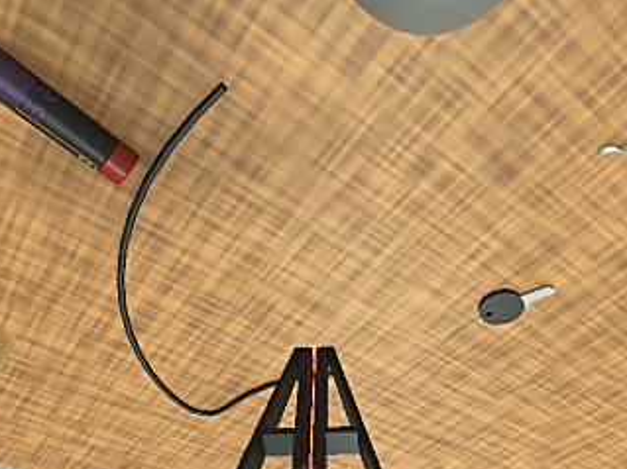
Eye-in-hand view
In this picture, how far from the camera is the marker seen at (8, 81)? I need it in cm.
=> Approximately 24.0 centimetres.
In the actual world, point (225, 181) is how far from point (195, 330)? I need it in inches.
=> Approximately 4.3 inches.
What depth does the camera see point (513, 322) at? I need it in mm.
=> Approximately 337 millimetres.
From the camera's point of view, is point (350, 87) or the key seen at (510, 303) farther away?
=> The key seen at (510, 303).
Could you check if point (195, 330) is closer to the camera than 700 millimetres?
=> Yes.
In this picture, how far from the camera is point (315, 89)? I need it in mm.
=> Approximately 255 millimetres.
